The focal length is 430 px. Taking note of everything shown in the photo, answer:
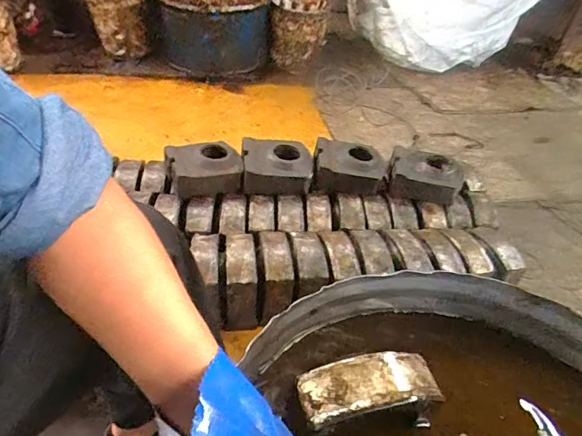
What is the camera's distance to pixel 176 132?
6.068ft

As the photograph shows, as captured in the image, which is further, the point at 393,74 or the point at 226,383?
the point at 393,74

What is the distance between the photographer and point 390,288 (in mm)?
609

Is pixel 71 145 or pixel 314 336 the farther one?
pixel 314 336

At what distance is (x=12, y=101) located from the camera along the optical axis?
0.27 meters

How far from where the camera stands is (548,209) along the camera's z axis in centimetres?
156.0

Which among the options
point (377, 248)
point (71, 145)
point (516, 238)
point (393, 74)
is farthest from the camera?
point (393, 74)

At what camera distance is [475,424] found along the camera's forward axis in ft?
1.71

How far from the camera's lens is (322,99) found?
7.332ft

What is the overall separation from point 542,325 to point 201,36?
2.12m

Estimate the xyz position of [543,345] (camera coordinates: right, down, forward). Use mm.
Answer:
(347, 175, 595)

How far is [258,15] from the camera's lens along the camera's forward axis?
7.219 ft

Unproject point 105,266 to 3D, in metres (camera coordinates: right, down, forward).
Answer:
(-0.145, 0.038, 0.329)

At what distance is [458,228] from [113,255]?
966 mm

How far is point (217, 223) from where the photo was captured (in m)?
1.05

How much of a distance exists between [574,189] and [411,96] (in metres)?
0.96

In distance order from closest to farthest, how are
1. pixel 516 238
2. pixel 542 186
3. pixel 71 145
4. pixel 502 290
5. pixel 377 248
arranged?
pixel 71 145
pixel 502 290
pixel 377 248
pixel 516 238
pixel 542 186

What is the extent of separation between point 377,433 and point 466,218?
2.645 ft

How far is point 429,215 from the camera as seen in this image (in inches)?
44.61

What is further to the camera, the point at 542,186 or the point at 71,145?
the point at 542,186

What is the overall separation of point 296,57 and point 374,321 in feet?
6.29

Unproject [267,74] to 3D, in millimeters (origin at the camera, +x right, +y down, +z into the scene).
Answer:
(-134, -794, 2352)

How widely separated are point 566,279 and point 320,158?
2.637ft
